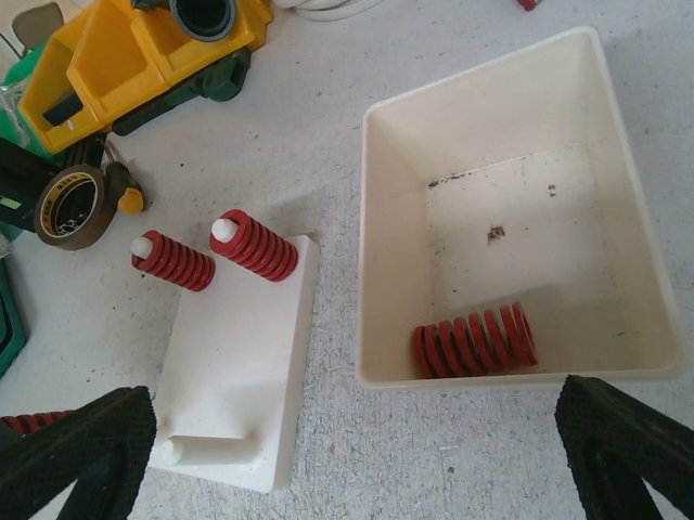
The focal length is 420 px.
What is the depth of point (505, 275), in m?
0.221
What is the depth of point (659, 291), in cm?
13.0
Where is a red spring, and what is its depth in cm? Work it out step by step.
Location: (459, 349)
Opposite edges: (417, 360), (531, 332)
Apparent span = sqrt((531 - 417)^2 + (360 - 332)^2) = 117 px
Actual span ≈ 5.2 cm
Distance = focal length * actual span / apparent span = 420 * 5.2 / 117 = 18.7 cm
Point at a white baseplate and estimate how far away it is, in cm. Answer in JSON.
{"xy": [232, 374], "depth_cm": 27.9}
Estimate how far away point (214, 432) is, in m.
0.270
